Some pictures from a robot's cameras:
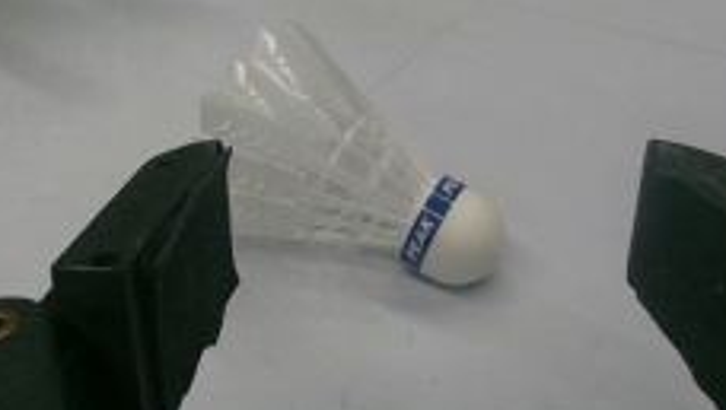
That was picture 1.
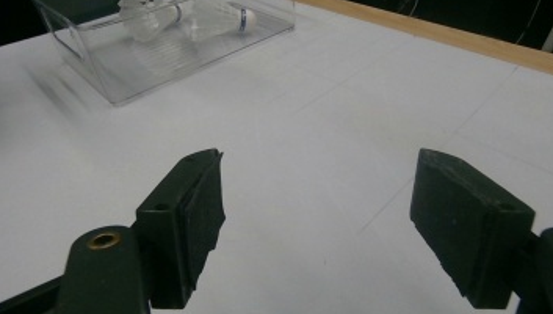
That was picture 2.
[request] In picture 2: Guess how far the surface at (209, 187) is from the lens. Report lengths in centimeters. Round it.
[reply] 9 cm
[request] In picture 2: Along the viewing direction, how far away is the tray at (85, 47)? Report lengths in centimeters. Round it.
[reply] 29 cm
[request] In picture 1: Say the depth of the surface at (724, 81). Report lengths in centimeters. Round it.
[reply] 24 cm
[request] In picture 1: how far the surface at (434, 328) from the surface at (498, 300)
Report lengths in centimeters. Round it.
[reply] 2 cm
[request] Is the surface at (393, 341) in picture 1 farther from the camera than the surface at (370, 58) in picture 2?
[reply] no
